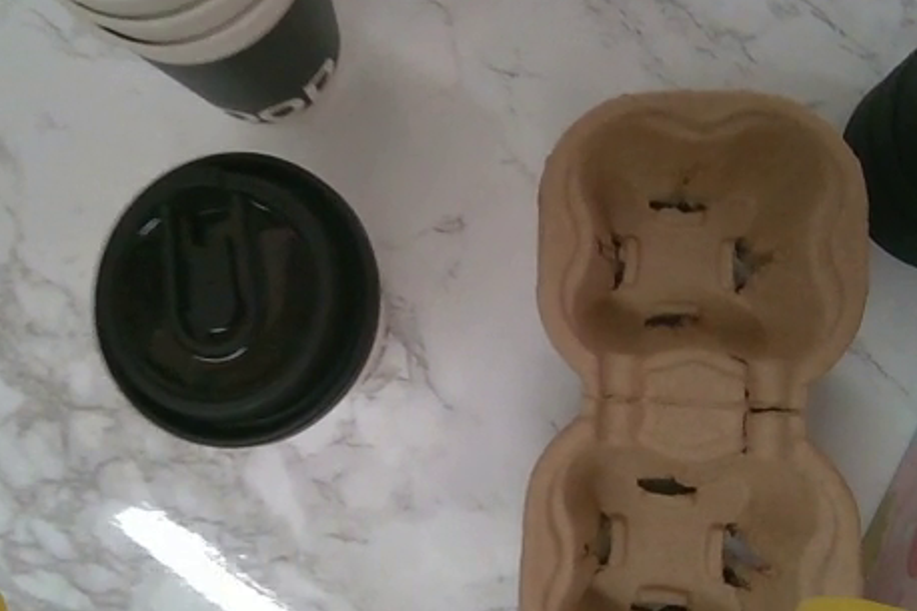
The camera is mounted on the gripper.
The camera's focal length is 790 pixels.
The physical width of the black lid near (239, 273) comes out to 8.7 cm.
